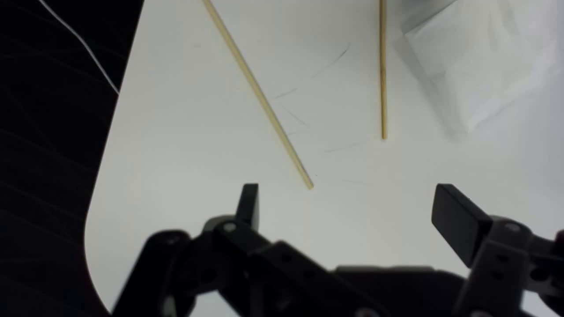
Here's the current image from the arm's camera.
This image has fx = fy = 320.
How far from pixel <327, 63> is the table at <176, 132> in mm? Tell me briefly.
My estimate is 169 millimeters.

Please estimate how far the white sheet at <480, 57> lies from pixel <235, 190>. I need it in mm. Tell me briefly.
My estimate is 270 millimeters.

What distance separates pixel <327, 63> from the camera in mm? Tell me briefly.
Close to 314 millimeters.

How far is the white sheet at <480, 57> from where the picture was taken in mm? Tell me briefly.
The camera is 299 millimeters from the white sheet at <480, 57>.

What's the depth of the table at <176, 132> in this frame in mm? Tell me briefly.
Somewhere near 336 millimeters.

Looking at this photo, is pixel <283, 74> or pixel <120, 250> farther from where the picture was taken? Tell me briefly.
Looks like pixel <120, 250>.

